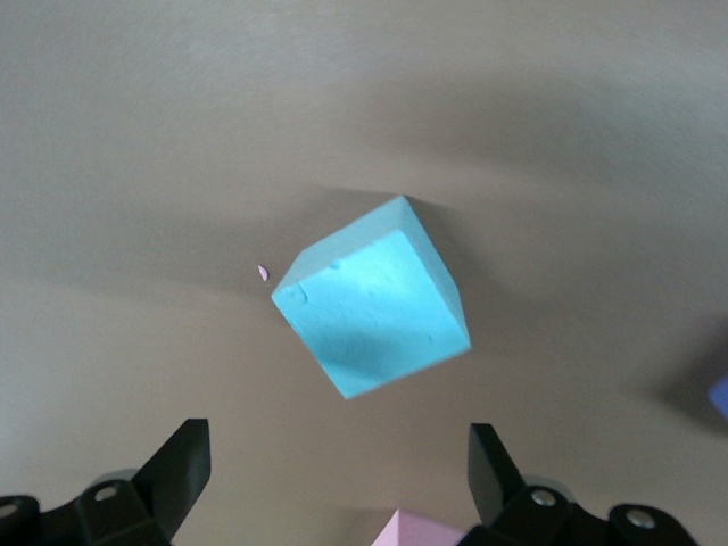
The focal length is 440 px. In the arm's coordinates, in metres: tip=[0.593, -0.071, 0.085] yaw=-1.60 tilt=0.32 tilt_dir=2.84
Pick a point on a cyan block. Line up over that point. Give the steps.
Cyan block: pixel (370, 298)
Spot straight below the gripper: (349, 393)
Offset right in the picture: about 0.011 m
Offset up in the picture: about 0.045 m
Picture right, in the arm's axes = (cos(yaw), sin(yaw)) = (cos(-1.60), sin(-1.60)) = (-0.029, -1.000)
Picture up, in the arm's axes = (-sin(yaw), cos(yaw)) = (1.000, -0.029)
Move = offset right * picture right + offset up * picture up = 0.011 * (-0.029, -1.000) + 0.045 * (1.000, -0.029) = (0.045, -0.012) m
Goal = tip + move = (0.593, -0.071) + (0.045, -0.012) = (0.638, -0.083) m
Distance to move = sqrt(0.045^2 + (-0.012)^2) = 0.047 m
Lined up before moving (within 0.02 m)? 0.047 >= 0.02, so no
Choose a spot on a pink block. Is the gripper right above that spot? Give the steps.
Pink block: pixel (407, 529)
Spot straight below the gripper: (349, 393)
Offset right in the picture: about 0.027 m
Offset up in the picture: about -0.153 m
Picture right, in the arm's axes = (cos(yaw), sin(yaw)) = (cos(-1.60), sin(-1.60)) = (-0.029, -1.000)
Picture up, in the arm's axes = (-sin(yaw), cos(yaw)) = (1.000, -0.029)
Move = offset right * picture right + offset up * picture up = 0.027 * (-0.029, -1.000) + (-0.153) * (1.000, -0.029) = (-0.154, -0.023) m
Goal = tip + move = (0.593, -0.071) + (-0.154, -0.023) = (0.439, -0.094) m
Distance to move = sqrt((-0.154)^2 + (-0.023)^2) = 0.156 m
Lined up (within 0.02 m)? 0.156 >= 0.02, so no
